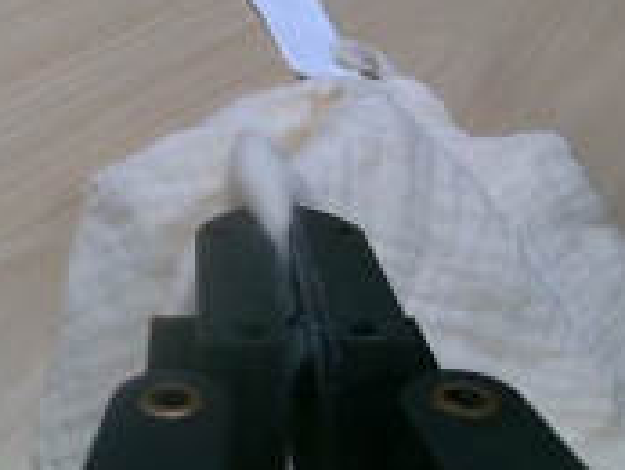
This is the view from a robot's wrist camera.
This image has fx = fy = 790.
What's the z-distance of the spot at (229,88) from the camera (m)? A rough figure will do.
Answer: 0.29 m
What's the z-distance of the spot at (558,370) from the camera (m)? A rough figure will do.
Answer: 0.22 m
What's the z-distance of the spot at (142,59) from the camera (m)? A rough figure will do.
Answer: 0.29 m
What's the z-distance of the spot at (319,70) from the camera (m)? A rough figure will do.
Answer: 0.32 m
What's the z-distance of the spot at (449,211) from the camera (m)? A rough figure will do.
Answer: 0.21 m
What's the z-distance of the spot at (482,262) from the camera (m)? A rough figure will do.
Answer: 0.21 m
